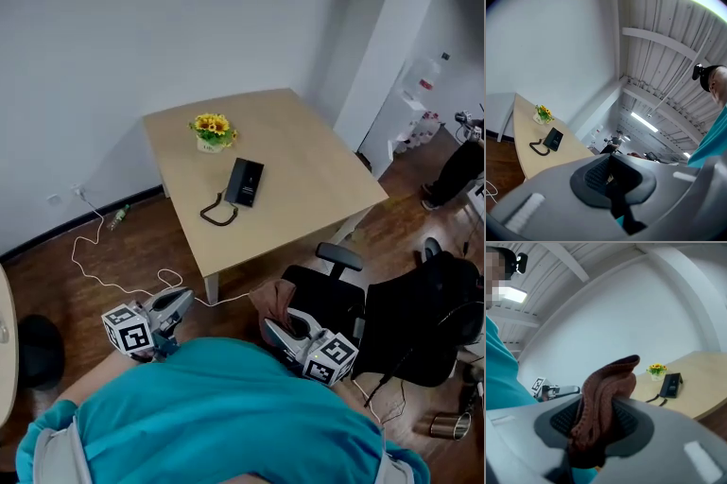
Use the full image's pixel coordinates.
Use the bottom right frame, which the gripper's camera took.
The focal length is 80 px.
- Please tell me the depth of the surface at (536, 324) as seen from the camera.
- 155.7cm.
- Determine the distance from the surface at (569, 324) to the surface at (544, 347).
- 97.2cm.
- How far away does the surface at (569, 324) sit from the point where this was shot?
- 148.9cm.
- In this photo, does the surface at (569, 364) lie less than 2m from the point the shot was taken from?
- Yes.
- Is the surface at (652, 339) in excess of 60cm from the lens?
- Yes.
